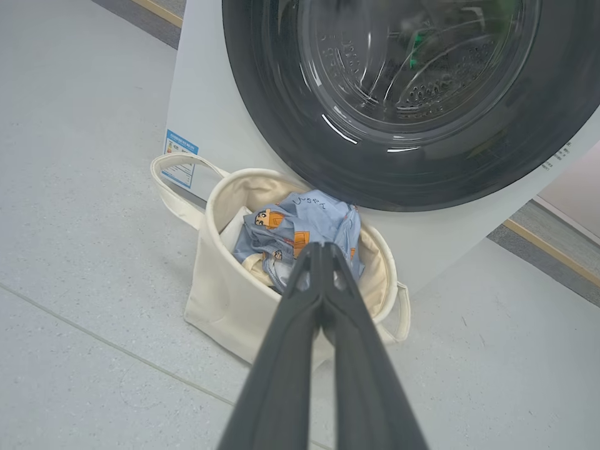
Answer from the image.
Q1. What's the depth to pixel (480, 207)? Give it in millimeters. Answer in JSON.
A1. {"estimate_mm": 487}

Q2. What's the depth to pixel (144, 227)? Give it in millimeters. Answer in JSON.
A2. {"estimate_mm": 642}

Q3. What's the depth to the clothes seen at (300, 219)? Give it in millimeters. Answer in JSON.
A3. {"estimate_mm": 478}

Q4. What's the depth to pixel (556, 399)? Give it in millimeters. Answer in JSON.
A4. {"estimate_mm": 750}

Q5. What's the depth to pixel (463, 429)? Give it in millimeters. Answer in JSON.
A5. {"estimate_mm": 598}

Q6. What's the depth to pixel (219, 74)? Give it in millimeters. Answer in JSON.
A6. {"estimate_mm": 511}

